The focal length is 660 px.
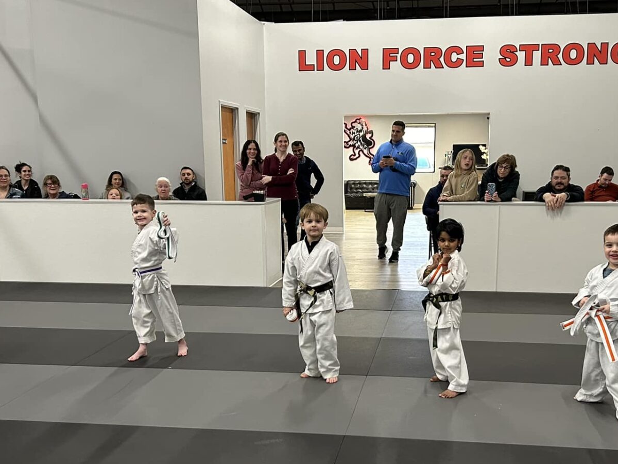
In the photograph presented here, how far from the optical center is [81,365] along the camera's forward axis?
4.78 metres

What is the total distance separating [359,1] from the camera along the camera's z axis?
56.7 ft

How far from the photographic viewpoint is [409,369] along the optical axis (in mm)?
4539

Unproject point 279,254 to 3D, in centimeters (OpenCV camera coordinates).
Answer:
(-35, 28, 793)

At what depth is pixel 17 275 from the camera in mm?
8017

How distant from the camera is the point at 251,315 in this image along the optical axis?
6.16 m

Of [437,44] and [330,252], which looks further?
[437,44]

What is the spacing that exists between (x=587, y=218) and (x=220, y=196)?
532 cm

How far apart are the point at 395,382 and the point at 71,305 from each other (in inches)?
150

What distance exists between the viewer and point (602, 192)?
26.3 feet

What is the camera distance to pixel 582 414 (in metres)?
3.64

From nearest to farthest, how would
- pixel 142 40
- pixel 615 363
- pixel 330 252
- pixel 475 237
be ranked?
pixel 615 363
pixel 330 252
pixel 475 237
pixel 142 40

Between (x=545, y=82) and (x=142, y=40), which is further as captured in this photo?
(x=545, y=82)

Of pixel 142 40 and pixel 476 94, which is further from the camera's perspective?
pixel 476 94

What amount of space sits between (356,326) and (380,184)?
3.43 m

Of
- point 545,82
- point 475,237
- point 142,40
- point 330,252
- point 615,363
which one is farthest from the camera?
point 545,82

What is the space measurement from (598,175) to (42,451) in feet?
33.3

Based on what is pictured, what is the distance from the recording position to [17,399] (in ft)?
13.5

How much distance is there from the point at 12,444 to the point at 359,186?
15106 mm

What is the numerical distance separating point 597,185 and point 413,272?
258 cm

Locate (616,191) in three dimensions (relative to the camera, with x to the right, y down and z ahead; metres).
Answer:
(3.79, -0.51, 8.01)

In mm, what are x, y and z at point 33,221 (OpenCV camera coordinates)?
(-3181, -103, 7930)

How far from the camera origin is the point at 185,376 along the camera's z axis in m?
4.52
